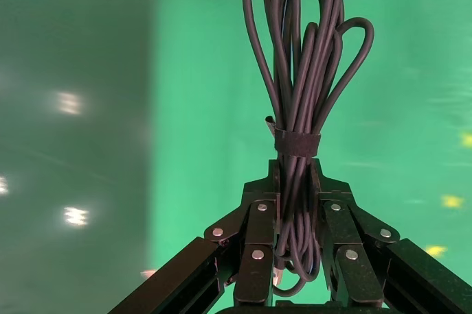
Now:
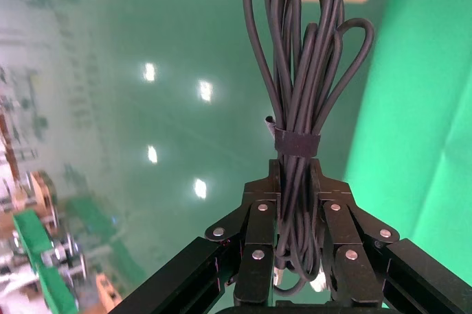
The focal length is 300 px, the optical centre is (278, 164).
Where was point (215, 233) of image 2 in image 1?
on the gripper
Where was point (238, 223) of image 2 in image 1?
on the gripper
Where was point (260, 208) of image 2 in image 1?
on the gripper
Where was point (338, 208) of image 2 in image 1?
on the gripper
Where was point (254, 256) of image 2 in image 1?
on the gripper
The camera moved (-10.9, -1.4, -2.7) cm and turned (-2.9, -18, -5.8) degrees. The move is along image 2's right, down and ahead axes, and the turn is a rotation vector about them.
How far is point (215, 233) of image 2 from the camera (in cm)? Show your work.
Match in image 1: it moves with the camera, so can't triangulate
Estimated depth ≈ 10.8 cm
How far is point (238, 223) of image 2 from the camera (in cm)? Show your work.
Match in image 1: it moves with the camera, so can't triangulate
Estimated depth ≈ 11.5 cm
